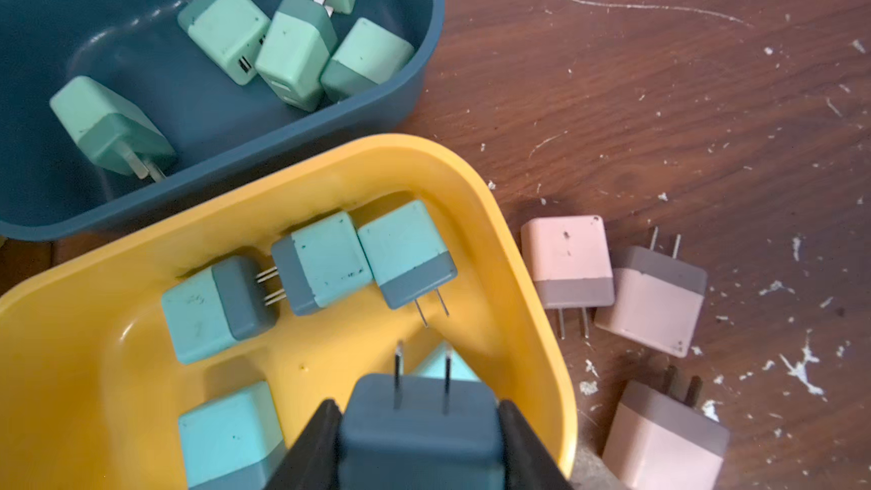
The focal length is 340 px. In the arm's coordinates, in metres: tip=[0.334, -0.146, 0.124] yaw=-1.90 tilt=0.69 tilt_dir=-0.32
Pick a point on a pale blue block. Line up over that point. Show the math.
Pale blue block: pixel (229, 430)
Spot straight below the gripper: (413, 405)
Gap right in the picture ≈ -0.091 m
Gap up in the picture ≈ -0.032 m
Picture right, in the arm's axes = (cos(yaw), sin(yaw)) = (cos(-1.90), sin(-1.90)) = (-0.323, -0.946)
Picture up, in the arm's axes = (-sin(yaw), cos(yaw)) = (0.946, -0.323)
Move = gap right × picture right + gap up × picture up = -0.091 × (-0.323, -0.946) + (-0.032) × (0.946, -0.323) = (-0.001, 0.096) m
New position = tip + move = (0.334, -0.146) + (-0.001, 0.096) = (0.333, -0.050) m
Length of the move = √((-0.001)² + 0.096²) = 0.096 m
Lined up before the move (within 0.02 m)? 0.096 ≥ 0.02, so no
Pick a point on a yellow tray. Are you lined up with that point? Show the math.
Yellow tray: pixel (71, 392)
Spot straight below the gripper: (413, 405)
Gap right in the picture ≈ -0.183 m
Gap up in the picture ≈ -0.018 m (measured parallel to the ground, though from here the point appears above the landing spot)
Picture right, in the arm's axes = (cos(yaw), sin(yaw)) = (cos(-1.90), sin(-1.90)) = (-0.323, -0.946)
Picture up, in the arm's axes = (-sin(yaw), cos(yaw)) = (0.946, -0.323)
Move = gap right × picture right + gap up × picture up = -0.183 × (-0.323, -0.946) + (-0.018) × (0.946, -0.323) = (0.042, 0.179) m
New position = tip + move = (0.334, -0.146) + (0.042, 0.179) = (0.376, 0.033) m
Length of the move = √(0.042² + 0.179²) = 0.184 m
Lined up (within 0.02 m)? 0.184 ≥ 0.02, so no
